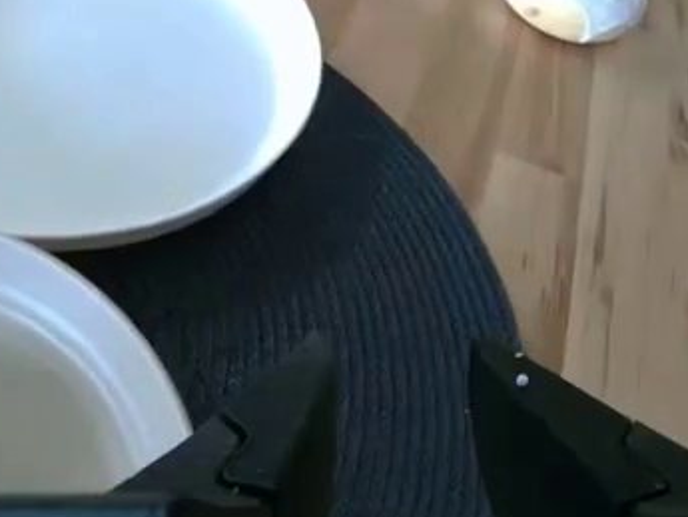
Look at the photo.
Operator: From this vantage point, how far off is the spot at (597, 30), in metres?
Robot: 0.340 m.
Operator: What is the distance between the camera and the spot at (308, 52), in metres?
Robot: 0.273 m.
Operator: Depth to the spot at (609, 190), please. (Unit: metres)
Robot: 0.300 m.
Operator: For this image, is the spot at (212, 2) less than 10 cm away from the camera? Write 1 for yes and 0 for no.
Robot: 0
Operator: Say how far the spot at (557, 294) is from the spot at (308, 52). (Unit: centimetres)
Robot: 14.4 cm.
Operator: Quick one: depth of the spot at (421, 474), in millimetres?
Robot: 209 mm.
